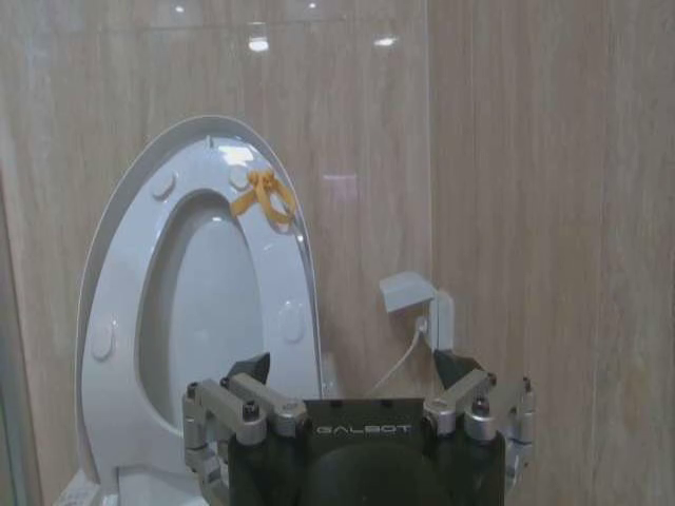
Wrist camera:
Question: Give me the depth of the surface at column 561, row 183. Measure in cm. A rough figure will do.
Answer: about 41 cm

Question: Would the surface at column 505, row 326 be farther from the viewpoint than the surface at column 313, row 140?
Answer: no

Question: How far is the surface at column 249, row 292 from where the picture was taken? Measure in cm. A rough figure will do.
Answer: about 57 cm

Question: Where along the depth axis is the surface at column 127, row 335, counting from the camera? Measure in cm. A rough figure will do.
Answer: about 51 cm

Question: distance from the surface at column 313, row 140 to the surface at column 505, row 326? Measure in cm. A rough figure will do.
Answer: about 54 cm

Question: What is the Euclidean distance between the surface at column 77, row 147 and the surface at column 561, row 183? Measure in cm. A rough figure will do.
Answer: about 100 cm

